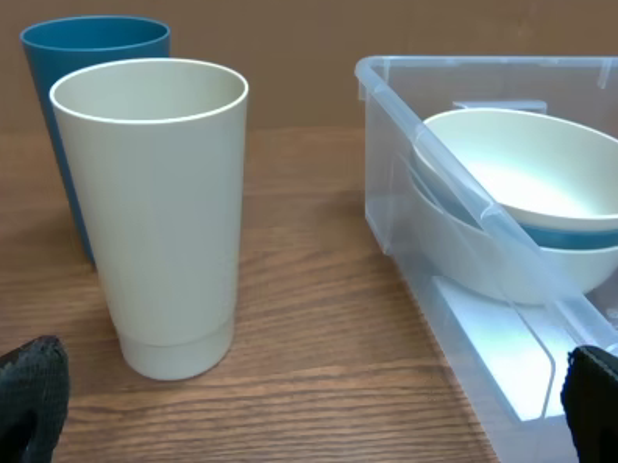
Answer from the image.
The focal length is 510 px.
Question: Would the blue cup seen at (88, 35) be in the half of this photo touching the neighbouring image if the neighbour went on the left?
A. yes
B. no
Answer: A

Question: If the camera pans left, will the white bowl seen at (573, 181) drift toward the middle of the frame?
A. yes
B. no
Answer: B

